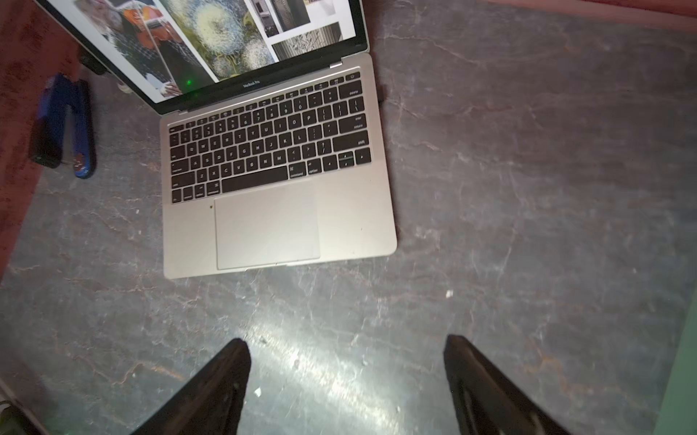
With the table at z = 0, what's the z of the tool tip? 17.3 centimetres
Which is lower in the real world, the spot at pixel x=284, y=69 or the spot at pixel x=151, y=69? The spot at pixel x=284, y=69
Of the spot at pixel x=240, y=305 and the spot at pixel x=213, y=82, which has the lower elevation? The spot at pixel x=240, y=305
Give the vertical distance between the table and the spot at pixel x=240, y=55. 4.1 centimetres
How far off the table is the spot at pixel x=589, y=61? 0.0 centimetres
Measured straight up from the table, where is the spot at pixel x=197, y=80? 3.3 centimetres
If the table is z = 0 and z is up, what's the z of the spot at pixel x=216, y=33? 6.6 centimetres
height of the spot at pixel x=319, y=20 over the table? 4.7 centimetres
